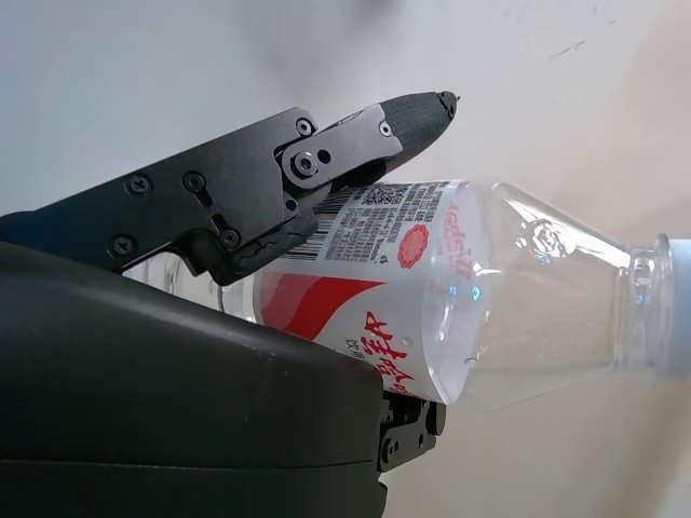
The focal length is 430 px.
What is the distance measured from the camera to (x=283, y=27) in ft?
0.682

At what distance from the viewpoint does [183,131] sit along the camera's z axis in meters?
0.187

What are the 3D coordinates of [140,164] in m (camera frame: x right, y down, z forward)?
(-0.089, -0.040, 0.176)

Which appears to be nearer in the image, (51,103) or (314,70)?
(51,103)

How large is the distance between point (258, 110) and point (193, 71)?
0.037m

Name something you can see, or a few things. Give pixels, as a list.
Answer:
- red-and-white label [367, 313]

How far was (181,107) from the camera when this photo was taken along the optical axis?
0.184m

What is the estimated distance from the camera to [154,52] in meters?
0.169

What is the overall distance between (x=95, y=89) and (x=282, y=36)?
0.093m

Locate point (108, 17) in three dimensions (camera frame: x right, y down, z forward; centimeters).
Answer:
(-9.0, -8.9, 15.3)

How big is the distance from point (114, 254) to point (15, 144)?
0.386ft

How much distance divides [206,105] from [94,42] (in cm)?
4.9

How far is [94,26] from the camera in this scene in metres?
0.151

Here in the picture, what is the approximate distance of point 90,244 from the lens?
0.065 meters

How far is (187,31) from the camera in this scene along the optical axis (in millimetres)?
175

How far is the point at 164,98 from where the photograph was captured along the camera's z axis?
178 mm
